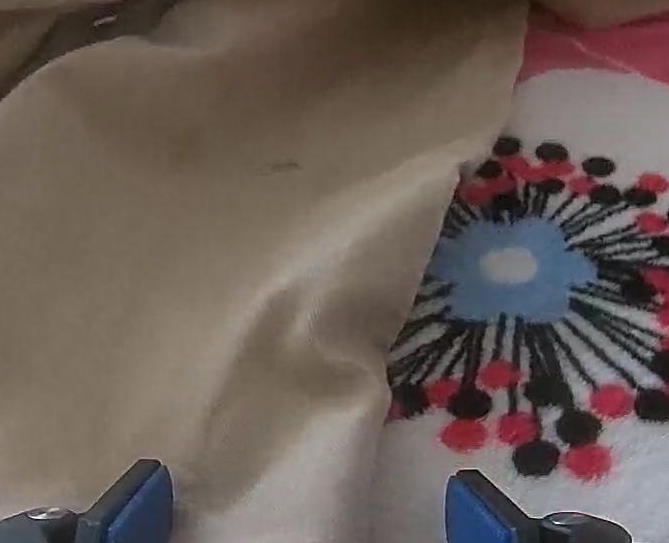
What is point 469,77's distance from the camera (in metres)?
0.277

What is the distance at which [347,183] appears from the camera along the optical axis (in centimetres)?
24.0

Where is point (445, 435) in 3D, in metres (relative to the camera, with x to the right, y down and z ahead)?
(0.028, 0.041, 0.182)

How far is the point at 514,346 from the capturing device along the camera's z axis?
198 millimetres

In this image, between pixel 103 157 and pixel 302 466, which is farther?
pixel 103 157

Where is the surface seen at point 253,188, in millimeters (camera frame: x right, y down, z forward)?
(-26, -27, 241)

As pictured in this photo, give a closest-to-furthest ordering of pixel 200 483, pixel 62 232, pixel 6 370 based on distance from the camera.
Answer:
pixel 200 483, pixel 6 370, pixel 62 232

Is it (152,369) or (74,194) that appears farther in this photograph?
(74,194)

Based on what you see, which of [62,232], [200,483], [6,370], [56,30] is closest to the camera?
[200,483]

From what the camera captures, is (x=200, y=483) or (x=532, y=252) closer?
(x=200, y=483)

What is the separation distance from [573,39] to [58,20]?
0.213 m

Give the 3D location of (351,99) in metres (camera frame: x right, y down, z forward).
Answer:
(0.007, -0.063, 0.271)

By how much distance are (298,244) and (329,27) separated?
100 millimetres

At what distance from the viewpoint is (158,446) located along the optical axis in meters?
0.166

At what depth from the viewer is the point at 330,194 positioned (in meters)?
0.238

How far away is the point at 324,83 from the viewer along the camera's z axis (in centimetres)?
27.1

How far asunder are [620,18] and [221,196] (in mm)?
205

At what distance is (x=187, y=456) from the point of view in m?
0.162

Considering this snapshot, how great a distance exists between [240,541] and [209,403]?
0.040 metres

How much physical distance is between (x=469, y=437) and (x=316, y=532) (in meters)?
0.055

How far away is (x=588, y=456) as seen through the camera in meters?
0.171

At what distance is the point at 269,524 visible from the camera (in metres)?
0.144
